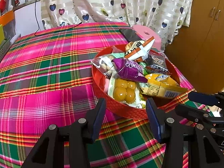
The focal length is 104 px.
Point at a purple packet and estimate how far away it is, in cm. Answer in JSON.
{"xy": [130, 69], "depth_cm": 18.8}
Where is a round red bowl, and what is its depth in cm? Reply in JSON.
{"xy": [125, 110], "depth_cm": 17.3}
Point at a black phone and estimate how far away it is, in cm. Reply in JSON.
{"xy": [130, 35], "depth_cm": 48.8}
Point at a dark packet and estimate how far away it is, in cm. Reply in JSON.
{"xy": [157, 63], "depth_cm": 24.5}
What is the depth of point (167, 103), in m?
0.19
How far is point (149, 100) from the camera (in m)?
0.11
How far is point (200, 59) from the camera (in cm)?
77.6
